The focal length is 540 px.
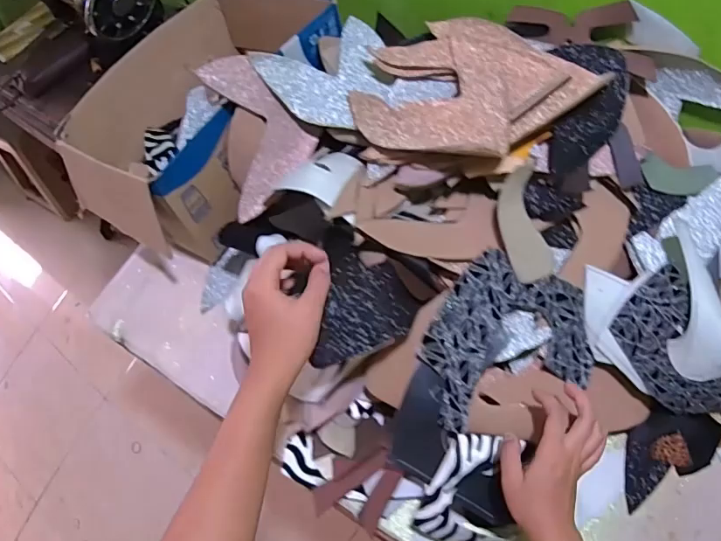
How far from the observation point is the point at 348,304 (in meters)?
0.548

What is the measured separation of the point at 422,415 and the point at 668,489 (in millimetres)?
314

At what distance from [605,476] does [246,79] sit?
609 millimetres

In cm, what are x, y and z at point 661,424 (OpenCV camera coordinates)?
(35.1, 17.0, 53.7)

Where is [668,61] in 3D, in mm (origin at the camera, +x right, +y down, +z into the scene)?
(349, -263, 527)

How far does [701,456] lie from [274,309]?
51.4cm

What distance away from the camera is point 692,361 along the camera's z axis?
46.5cm

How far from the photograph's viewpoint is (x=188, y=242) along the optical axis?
0.649 metres

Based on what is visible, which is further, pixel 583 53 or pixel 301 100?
pixel 301 100

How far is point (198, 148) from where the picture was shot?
22.35 inches

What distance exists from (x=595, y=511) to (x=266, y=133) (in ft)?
1.898

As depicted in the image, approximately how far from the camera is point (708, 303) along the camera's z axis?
0.452 metres

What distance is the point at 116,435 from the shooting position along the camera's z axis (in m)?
1.351

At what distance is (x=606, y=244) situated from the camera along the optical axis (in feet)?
1.740

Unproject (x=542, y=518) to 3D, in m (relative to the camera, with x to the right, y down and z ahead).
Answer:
(0.154, 0.208, 0.402)

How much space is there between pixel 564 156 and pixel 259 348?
35.7 centimetres

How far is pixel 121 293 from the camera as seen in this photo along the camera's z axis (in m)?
0.705

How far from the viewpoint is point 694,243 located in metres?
0.466

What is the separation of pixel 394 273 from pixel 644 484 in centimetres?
37.4

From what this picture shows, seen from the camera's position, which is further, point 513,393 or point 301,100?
point 301,100
